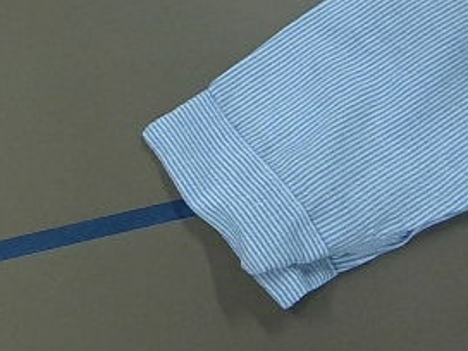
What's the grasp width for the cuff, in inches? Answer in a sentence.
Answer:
A grasp on the cuff requires a jaw opening of about 1.6 inches.
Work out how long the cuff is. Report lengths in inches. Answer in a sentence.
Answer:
The physical length of the cuff comes to roughly 4.4 inches.
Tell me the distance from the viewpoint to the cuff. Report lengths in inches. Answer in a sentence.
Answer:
Relative to the camera, the cuff sits at a depth of 15.8 inches.
